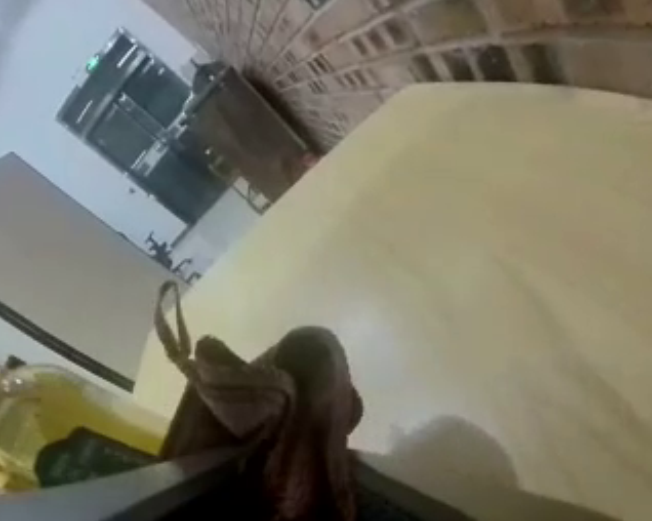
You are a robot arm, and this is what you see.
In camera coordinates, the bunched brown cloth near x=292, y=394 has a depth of 9 centimetres.
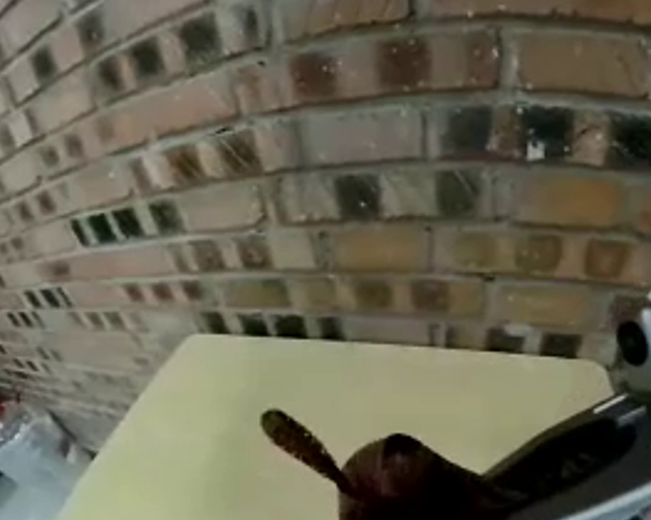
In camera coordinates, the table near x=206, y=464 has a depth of 36 centimetres.
